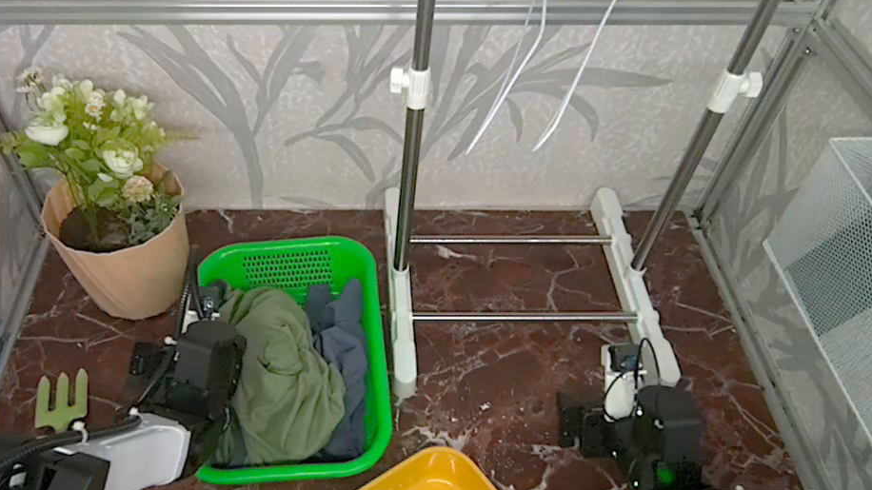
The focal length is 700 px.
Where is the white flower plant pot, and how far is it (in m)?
(111, 190), 0.968 m
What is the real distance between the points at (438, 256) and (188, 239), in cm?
41.2
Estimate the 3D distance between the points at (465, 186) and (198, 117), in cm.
47.3
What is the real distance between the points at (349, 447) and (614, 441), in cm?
32.7
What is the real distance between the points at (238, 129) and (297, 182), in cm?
14.6
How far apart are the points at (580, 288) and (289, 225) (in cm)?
49.3
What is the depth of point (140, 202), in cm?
100.7
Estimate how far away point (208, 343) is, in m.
0.730
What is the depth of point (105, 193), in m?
0.971
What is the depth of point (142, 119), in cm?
97.4
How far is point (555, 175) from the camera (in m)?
1.228
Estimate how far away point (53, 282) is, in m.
1.141
